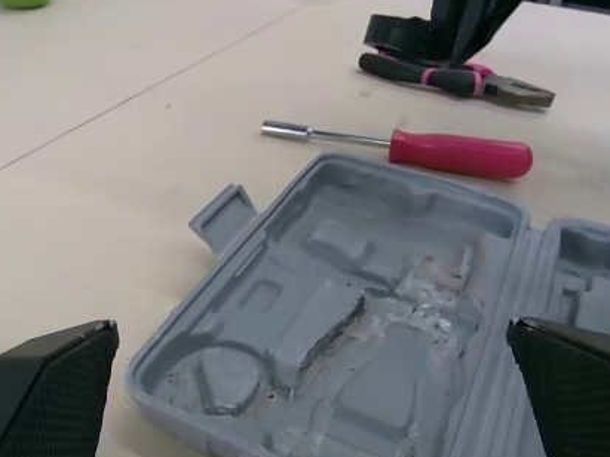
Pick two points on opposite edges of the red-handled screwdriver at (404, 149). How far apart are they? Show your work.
Real span ≈ 17.0 cm
Edges: (267, 134), (532, 163)
Span in the image = √((532 − 267)² + (163 − 134)²) = 267 px
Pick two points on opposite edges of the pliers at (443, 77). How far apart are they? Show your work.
Real span ≈ 15.1 cm
Edges: (360, 66), (553, 92)
Span in the image = √((553 − 360)² + (92 − 66)²) = 195 px
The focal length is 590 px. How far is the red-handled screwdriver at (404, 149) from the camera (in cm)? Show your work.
Distance = focal length × real span / span in the image = 590 × 17.0 / 267 = 37.6 cm
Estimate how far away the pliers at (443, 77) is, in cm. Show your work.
Distance = focal length × real span / span in the image = 590 × 15.1 / 195 = 45.7 cm
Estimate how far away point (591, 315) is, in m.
0.24
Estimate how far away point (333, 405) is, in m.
0.22
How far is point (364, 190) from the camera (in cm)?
32.9
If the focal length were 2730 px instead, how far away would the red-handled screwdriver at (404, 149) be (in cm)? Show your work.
Distance = focal length × real span / span in the image = 2730 × 17.0 / 267 = 173.8 cm
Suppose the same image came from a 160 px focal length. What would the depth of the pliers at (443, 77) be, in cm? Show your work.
Distance = focal length × real span / span in the image = 160 × 15.1 / 195 = 12.4 cm
